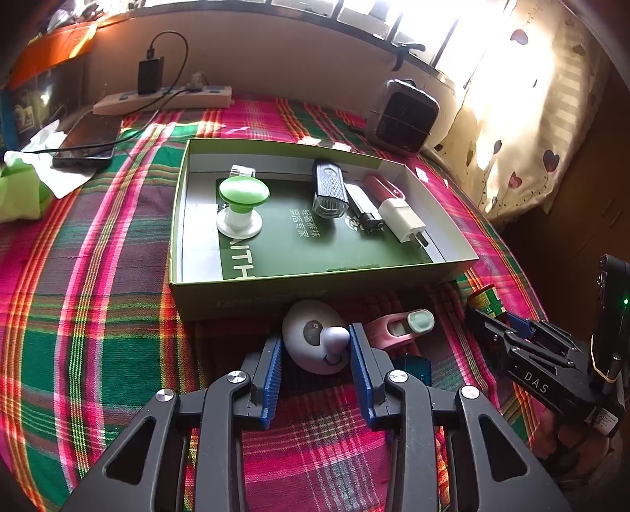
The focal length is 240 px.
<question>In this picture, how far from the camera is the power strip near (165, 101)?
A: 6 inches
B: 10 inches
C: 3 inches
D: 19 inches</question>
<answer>B</answer>
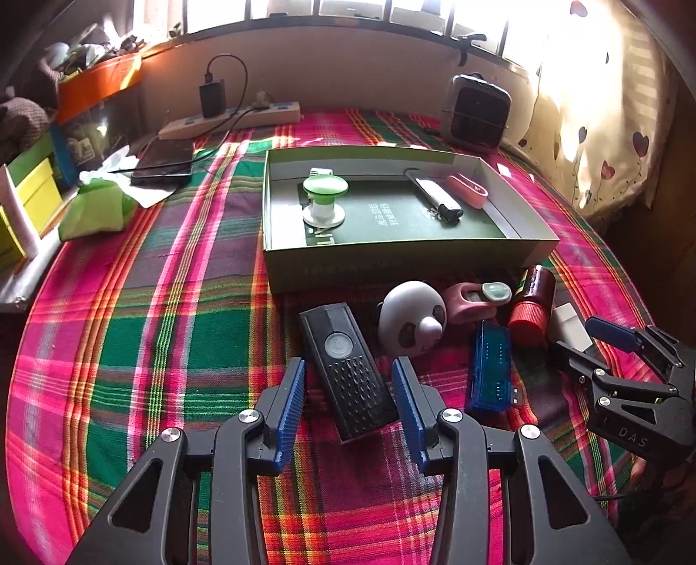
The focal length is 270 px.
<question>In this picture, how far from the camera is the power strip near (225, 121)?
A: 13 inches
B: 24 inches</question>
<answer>A</answer>
